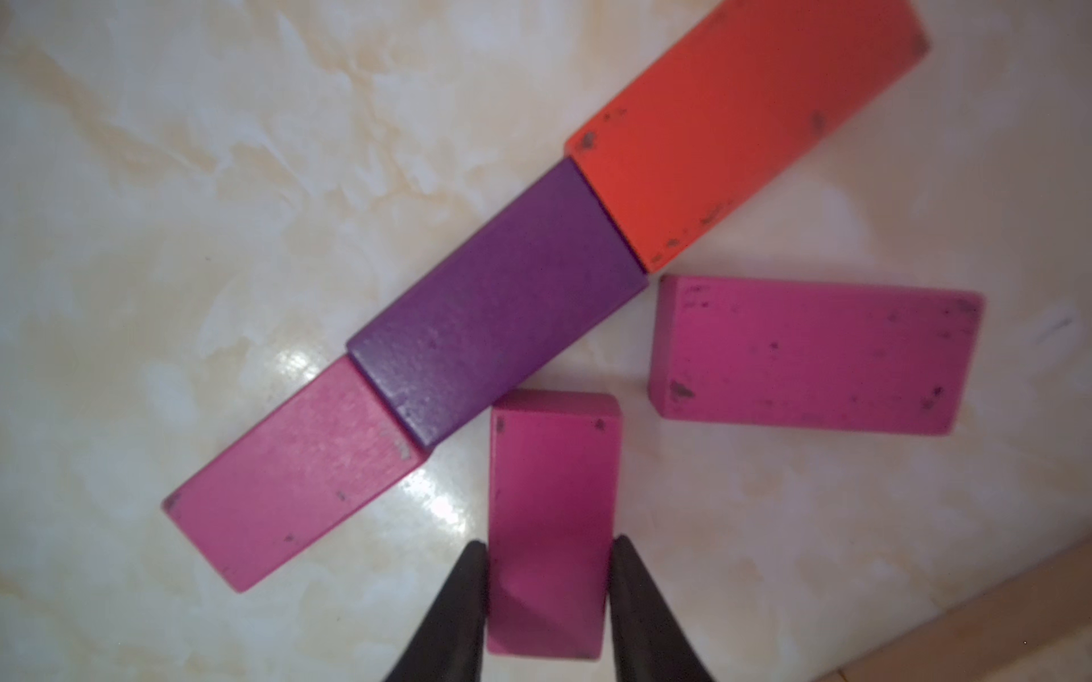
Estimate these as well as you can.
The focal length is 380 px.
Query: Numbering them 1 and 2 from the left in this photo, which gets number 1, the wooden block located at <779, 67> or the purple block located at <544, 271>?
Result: The purple block
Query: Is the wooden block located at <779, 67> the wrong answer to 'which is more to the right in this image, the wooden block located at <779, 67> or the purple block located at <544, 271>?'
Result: No
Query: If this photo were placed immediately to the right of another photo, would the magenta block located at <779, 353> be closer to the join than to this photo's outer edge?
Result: No
